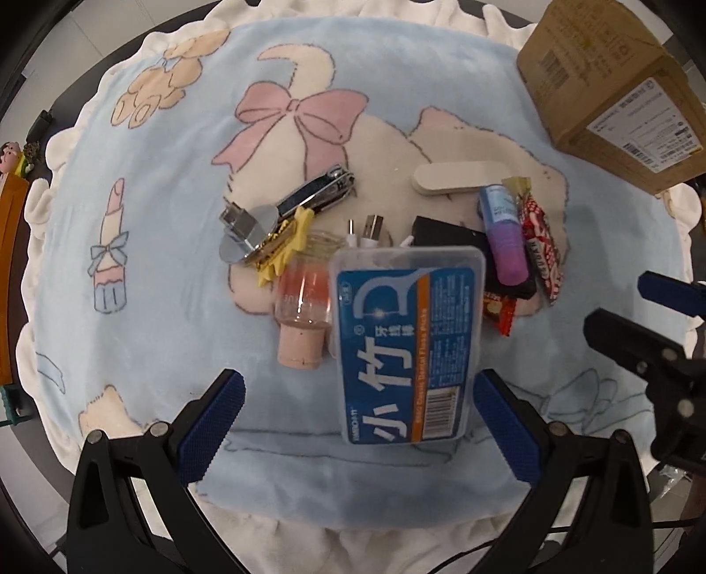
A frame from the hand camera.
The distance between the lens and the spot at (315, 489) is 12.1 centimetres.
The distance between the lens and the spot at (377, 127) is 14.2 centimetres.
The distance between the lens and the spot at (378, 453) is 12.5 centimetres.
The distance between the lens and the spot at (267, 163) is 13.8 centimetres.
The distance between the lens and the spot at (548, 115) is 13.6 centimetres.
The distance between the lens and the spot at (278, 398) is 12.6 centimetres.
